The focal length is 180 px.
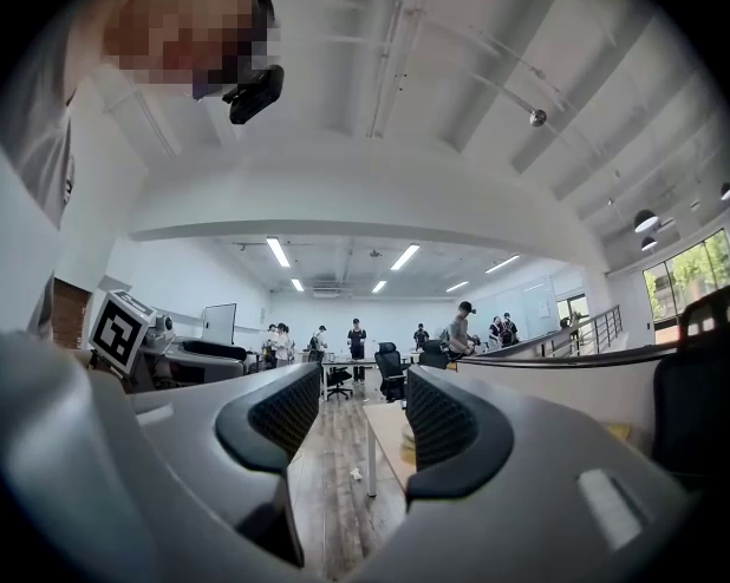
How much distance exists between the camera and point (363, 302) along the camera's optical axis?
18.782ft

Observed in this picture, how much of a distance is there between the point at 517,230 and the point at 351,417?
11.905ft

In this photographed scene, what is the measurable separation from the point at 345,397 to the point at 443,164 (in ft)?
14.594

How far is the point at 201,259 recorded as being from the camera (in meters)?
2.824

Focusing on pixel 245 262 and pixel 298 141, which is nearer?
pixel 298 141

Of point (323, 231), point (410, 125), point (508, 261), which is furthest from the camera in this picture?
point (508, 261)

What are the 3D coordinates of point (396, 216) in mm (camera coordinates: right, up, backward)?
(284, 672, -1511)

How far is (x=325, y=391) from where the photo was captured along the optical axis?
337.2cm

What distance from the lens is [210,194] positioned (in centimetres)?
124.0

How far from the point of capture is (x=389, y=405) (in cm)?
116.6

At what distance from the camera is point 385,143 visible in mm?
1761

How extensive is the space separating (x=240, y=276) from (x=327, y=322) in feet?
9.492

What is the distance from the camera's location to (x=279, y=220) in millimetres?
1306

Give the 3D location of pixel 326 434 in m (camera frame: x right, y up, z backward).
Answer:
(-0.484, -1.873, -1.956)

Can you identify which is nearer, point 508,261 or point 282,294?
point 508,261

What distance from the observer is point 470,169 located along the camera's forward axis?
6.470 feet

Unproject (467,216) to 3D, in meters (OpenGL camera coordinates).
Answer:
(1.114, 0.802, -1.694)

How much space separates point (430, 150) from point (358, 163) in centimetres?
111.8

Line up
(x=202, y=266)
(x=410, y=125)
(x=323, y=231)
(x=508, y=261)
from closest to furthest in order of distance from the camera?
(x=323, y=231) < (x=410, y=125) < (x=202, y=266) < (x=508, y=261)

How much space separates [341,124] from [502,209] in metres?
2.315

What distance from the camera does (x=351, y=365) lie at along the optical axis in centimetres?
342.0

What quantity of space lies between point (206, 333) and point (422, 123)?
4.883 m

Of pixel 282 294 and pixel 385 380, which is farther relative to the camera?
pixel 282 294
